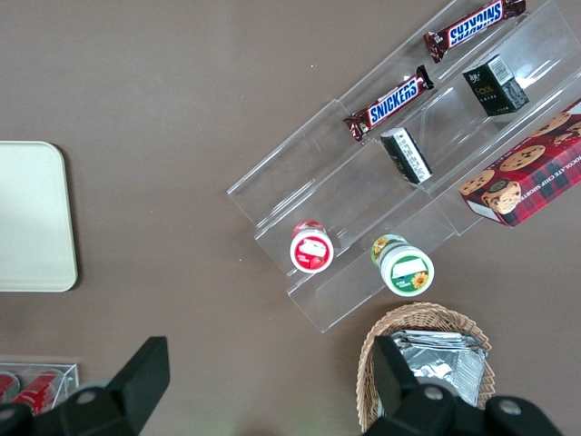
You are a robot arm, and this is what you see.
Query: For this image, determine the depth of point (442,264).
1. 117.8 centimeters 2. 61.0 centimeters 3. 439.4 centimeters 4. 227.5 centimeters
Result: 2. 61.0 centimeters
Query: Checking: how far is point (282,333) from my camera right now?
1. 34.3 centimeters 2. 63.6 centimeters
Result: 2. 63.6 centimeters
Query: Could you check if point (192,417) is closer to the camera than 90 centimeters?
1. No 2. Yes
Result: 2. Yes
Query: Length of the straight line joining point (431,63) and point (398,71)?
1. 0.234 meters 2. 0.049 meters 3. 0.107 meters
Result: 2. 0.049 meters
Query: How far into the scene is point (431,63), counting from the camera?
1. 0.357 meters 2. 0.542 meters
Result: 2. 0.542 meters
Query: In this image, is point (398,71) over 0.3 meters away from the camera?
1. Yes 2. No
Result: 1. Yes
